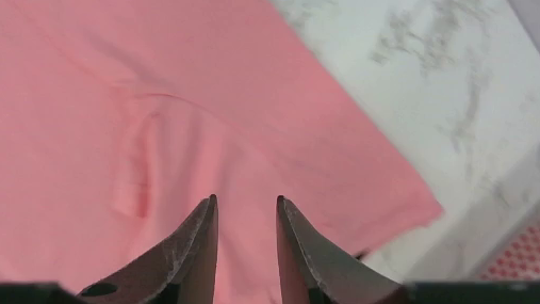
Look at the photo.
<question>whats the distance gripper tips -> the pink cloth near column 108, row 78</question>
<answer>Around 18.3 cm.</answer>
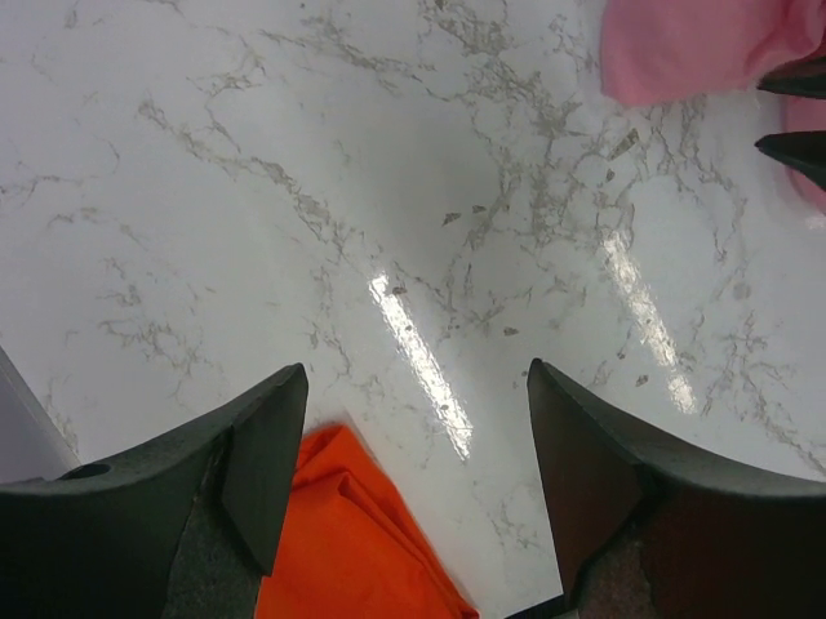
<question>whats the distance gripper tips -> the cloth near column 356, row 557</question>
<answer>Around 27.6 cm.</answer>
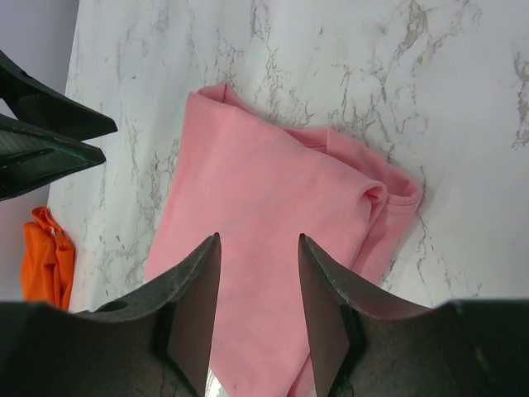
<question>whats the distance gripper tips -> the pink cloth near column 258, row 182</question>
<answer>Around 11.0 cm.</answer>
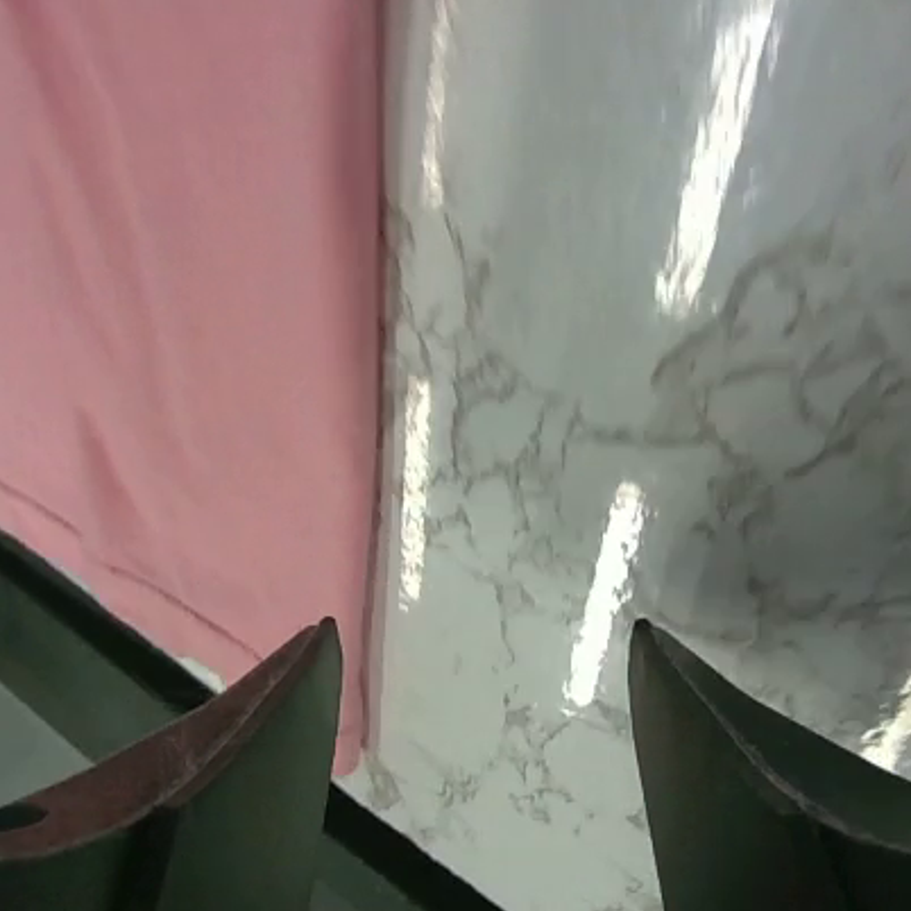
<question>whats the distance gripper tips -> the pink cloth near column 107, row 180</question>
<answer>Around 13.2 cm.</answer>
